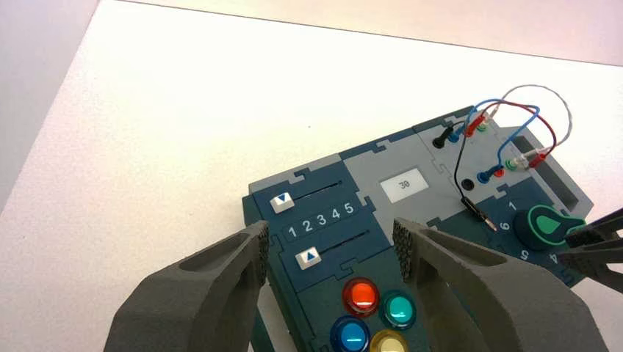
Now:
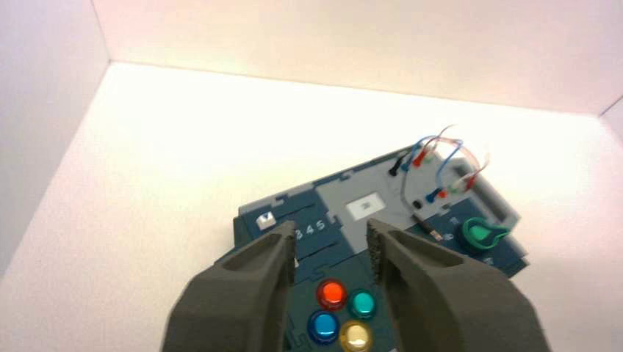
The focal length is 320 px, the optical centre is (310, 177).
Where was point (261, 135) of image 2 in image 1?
[277, 91]
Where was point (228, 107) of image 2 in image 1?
[239, 57]
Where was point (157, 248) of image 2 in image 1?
[156, 224]
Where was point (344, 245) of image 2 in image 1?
[377, 234]
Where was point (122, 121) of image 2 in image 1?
[115, 72]
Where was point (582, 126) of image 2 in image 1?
out of view
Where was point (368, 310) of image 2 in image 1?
[406, 318]
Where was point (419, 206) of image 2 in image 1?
[469, 187]
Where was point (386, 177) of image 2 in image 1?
[430, 150]
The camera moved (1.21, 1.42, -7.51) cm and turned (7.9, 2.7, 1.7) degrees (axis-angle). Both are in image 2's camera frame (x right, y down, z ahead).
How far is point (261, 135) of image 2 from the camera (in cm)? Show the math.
Same point in image 1: (277, 91)
Lens distortion: small
Without the rotation = (277, 91) rotated by (-7.9, -2.7, -1.7) degrees = (261, 138)
Parallax in y = 138 - 135 = 3 px, too small to triangulate
Depth ≈ 55.5 cm
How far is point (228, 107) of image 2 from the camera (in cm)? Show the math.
Same point in image 1: (239, 57)
Lens distortion: small
Without the rotation = (239, 57) rotated by (-7.9, -2.7, -1.7) degrees = (223, 106)
Parallax in x = 223 - 228 = -5 px, too small to triangulate
Depth ≈ 58.1 cm
